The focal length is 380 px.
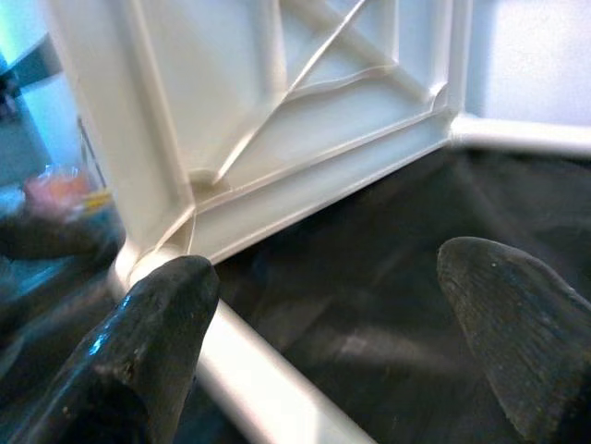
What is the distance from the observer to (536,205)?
38.2 cm

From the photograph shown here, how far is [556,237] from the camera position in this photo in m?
0.318

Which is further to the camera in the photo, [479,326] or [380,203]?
[380,203]

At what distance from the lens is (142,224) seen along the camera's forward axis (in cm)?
30.0

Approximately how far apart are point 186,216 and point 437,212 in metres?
0.252

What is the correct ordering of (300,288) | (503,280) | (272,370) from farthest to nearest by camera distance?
(300,288)
(272,370)
(503,280)

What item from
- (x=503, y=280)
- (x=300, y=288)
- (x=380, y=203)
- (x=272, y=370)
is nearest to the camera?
(x=503, y=280)

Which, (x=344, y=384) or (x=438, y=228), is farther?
(x=438, y=228)

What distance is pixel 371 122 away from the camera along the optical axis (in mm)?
448

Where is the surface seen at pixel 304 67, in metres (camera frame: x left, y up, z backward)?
(-0.009, 0.143, -0.355)

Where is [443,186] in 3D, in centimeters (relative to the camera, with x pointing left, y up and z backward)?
(-18.1, 3.9, -45.6)

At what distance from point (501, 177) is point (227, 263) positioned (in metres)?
0.360

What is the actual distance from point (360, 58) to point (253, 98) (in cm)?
14.5

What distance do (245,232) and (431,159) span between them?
1.099 feet

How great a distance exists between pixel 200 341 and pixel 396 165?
45.4cm

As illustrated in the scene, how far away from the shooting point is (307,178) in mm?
403

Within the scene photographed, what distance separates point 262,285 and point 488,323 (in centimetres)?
23.2

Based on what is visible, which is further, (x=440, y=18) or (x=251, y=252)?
(x=440, y=18)

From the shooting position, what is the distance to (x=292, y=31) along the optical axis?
33.6cm

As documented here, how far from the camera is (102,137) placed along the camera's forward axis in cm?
26.7

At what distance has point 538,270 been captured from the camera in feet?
0.241

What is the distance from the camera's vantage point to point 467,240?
0.094 m

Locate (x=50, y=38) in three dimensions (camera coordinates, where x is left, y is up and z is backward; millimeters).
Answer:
(154, 113, -235)
